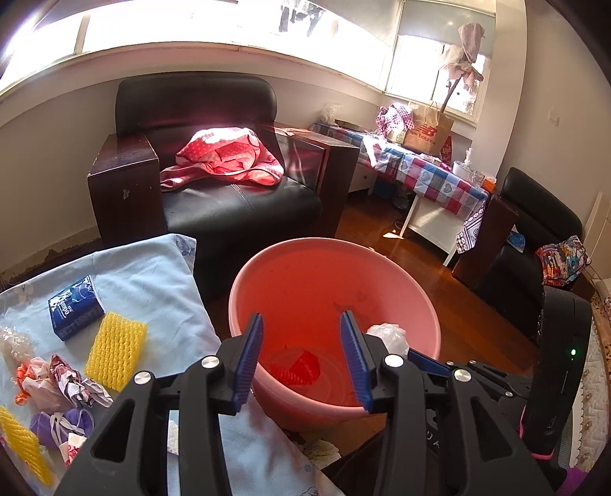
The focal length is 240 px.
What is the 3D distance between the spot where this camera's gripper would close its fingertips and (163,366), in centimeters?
15.5

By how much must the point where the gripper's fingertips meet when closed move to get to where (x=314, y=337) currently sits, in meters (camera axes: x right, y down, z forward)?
(0.020, 0.103, 0.271)

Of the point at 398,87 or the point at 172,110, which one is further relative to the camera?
the point at 398,87

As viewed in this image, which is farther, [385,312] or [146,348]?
[385,312]

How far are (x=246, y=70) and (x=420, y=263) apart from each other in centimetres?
149.7

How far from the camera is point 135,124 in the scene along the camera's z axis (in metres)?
0.66

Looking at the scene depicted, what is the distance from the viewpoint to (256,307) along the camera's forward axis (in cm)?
26.6

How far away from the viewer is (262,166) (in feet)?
2.86

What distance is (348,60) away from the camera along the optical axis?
1.35m

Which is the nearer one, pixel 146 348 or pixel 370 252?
pixel 146 348

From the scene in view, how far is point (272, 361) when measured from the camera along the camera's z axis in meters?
0.36

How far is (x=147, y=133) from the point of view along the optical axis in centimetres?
69.4

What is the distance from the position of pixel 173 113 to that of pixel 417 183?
1.33m

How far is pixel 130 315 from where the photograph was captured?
207mm

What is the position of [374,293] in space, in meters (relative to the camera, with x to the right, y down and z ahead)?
(0.102, 0.049, 0.329)

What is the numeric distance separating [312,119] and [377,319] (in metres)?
1.68

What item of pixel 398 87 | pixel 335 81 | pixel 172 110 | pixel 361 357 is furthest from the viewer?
pixel 398 87

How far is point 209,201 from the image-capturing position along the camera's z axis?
66.4 cm

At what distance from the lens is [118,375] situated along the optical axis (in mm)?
142

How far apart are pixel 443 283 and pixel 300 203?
0.94m

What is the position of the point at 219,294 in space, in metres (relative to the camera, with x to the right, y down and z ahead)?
(-0.291, 0.123, 0.779)

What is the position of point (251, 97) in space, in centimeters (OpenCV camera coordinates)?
(-25.6, -79.7, 94.1)

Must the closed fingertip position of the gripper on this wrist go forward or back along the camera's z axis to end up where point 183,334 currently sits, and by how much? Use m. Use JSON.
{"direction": "forward", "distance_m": 0.070}

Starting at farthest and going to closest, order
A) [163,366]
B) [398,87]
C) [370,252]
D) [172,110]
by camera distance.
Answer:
[398,87]
[172,110]
[370,252]
[163,366]

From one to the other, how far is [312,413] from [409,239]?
5.040 feet

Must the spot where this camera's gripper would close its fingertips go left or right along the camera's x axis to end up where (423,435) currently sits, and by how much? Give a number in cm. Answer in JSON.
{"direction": "right", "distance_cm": 3.2}

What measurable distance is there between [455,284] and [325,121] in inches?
57.98
